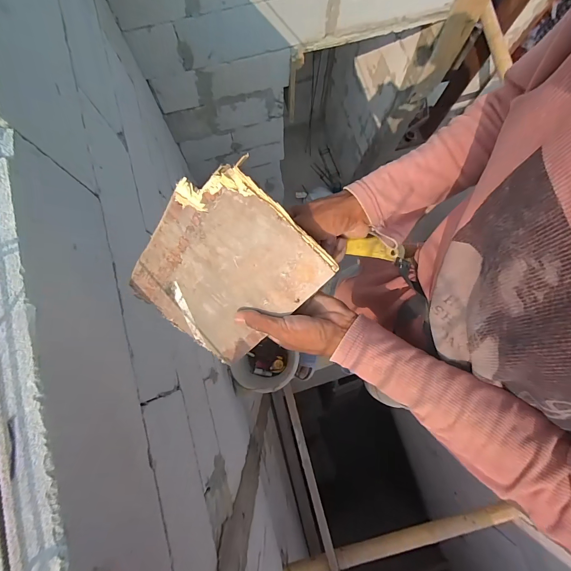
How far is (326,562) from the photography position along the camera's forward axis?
1.26 metres

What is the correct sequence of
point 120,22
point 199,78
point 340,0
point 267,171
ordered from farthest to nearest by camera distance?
point 267,171
point 199,78
point 340,0
point 120,22

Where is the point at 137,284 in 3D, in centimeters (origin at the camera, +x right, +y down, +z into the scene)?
(-19.7, -0.1, 41.9)

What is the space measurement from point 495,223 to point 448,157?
136 millimetres

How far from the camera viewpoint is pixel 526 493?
0.27m

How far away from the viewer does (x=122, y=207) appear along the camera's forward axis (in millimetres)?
740

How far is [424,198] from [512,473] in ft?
0.93

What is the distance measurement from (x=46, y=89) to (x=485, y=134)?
0.62 metres

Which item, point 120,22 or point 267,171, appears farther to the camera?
point 267,171

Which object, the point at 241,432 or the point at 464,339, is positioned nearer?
the point at 464,339

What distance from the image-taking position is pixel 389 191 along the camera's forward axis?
35.2 cm

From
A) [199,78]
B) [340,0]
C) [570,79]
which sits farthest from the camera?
[199,78]

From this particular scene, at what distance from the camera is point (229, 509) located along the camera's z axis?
77.9cm

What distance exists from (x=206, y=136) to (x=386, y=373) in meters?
1.63

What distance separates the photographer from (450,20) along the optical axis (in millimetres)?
1333

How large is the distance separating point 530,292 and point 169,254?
348 mm

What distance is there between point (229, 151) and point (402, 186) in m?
1.63

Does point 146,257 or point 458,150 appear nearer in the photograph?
point 458,150

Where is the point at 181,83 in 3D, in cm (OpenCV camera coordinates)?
(-42.8, -83.4, 129.7)

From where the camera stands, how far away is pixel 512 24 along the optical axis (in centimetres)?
177.9

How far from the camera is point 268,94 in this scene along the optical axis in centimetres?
146.7

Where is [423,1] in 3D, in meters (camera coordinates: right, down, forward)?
(0.540, -1.109, 1.226)

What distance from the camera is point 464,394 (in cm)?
30.8
